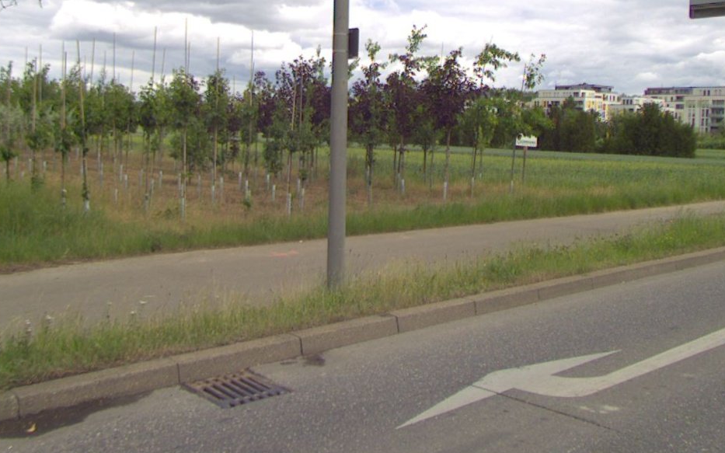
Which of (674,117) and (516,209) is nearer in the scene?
(516,209)

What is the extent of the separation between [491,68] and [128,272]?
19769 mm

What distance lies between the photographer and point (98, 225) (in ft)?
41.5

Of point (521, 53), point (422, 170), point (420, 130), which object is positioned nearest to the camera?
point (521, 53)

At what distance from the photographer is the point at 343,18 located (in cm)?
746

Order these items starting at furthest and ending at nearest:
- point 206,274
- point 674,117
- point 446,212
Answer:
point 674,117
point 446,212
point 206,274

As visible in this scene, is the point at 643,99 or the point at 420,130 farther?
the point at 643,99

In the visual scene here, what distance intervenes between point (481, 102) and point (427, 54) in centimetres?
381

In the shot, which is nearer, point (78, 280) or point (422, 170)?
point (78, 280)

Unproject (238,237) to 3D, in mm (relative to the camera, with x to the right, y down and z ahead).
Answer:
(-2295, 182, 14172)

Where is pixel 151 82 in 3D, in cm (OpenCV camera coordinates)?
(-521, -340, 1848)

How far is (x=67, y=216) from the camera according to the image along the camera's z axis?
15.2 meters

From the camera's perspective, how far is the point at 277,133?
75.9ft

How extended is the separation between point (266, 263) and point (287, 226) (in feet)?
11.4

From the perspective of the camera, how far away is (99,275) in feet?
33.8

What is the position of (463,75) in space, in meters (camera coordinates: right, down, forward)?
(3.40, -4.95, 26.19)

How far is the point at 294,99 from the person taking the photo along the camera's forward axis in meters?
30.4

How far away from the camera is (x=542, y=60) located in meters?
26.2

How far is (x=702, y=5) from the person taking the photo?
650 inches

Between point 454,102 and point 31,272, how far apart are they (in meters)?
17.3

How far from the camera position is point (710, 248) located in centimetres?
1055

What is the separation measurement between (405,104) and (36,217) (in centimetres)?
1511

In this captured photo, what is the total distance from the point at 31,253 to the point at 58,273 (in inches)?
48.3
